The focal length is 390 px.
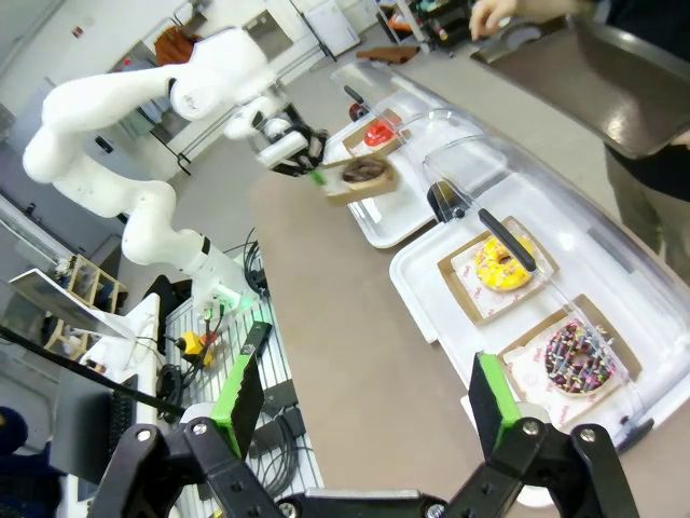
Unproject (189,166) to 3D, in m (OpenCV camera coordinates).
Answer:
(-1.904, -1.231, 4.400)

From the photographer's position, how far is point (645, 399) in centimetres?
34.4

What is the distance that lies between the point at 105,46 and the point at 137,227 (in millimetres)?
3868

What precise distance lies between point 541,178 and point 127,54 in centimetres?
428.4

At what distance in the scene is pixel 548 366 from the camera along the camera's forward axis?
16.62 inches

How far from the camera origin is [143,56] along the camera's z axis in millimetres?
3349

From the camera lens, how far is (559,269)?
49.4cm

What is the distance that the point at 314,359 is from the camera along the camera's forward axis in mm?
666

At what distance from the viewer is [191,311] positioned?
1.163 metres

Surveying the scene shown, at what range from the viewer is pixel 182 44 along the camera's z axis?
3.361 metres

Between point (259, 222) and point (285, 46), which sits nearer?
point (259, 222)

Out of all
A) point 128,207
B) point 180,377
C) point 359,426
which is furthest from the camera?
point 180,377

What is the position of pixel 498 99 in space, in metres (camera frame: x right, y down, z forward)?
(0.988, -1.083, 2.231)

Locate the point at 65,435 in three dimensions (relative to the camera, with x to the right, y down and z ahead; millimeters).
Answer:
(-751, 449, 783)

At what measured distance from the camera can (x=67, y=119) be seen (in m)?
0.582

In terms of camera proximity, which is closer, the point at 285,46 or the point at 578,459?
the point at 578,459

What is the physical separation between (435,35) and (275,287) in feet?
10.511

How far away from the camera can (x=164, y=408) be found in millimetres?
718

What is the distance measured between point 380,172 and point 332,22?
13.569ft

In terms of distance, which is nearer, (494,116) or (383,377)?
(383,377)

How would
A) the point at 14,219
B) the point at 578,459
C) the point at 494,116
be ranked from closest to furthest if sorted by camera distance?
the point at 578,459
the point at 494,116
the point at 14,219

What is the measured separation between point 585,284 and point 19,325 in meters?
3.638

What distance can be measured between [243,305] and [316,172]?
496mm
